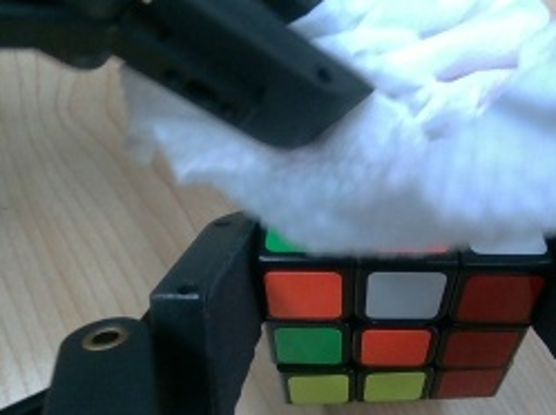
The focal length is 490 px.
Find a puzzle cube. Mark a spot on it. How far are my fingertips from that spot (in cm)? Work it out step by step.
Where the fingertips would meet: at (388, 262), depth ≈ 11.2 cm
Puzzle cube: at (385, 331), depth ≈ 9.3 cm
Ahead = object depth - fingertip depth = 9.3 - 11.2 = -1.9 cm
Right of the fingertips ≈ -0.2 cm
Down from the fingertips ≈ 1.2 cm
Distance = √(ahead² + right² + down²) = √((-1.9)² + (-0.2)² + 1.2²) = 2.3 cm
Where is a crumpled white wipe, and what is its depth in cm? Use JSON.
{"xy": [436, 126], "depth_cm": 8.8}
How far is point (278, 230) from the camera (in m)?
0.084
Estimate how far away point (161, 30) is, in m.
0.075
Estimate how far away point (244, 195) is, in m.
0.086
